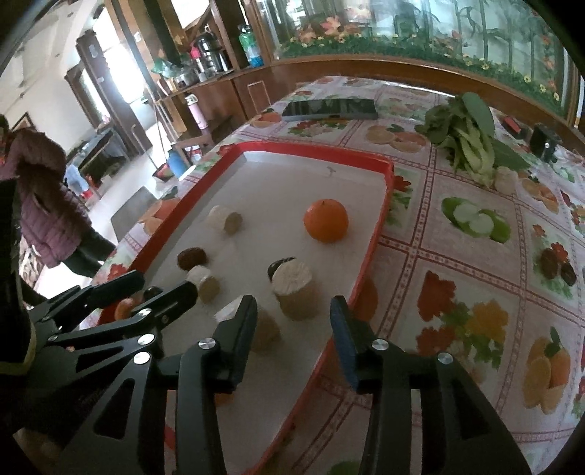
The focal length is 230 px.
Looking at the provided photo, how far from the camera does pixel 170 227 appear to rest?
0.223 m

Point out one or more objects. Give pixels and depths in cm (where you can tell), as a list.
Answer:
- small black box [546, 142]
- pale round chunk [295, 289]: 13.2 cm
- purple jacket [47, 204]
- dark phone [329, 109]: 32.9 cm

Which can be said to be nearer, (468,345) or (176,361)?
(176,361)

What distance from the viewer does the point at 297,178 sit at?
243 millimetres

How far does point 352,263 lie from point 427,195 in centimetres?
11.3

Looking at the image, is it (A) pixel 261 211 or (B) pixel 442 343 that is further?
(A) pixel 261 211

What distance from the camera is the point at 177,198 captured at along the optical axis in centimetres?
27.2

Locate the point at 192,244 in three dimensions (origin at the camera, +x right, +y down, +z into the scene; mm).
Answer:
(-103, 1, 220)

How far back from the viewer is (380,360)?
0.069 m

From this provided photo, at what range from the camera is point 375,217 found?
0.190 metres

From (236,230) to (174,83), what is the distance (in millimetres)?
1694

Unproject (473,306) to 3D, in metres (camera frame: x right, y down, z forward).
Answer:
(0.140, 0.048, 0.125)

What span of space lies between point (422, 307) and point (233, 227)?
0.178 metres

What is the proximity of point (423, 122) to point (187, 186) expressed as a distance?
373 mm

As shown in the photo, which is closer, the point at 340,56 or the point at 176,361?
the point at 176,361

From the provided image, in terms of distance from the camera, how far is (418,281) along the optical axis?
15.0cm

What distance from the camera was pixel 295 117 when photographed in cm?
33.7

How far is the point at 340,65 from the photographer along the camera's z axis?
0.854 metres
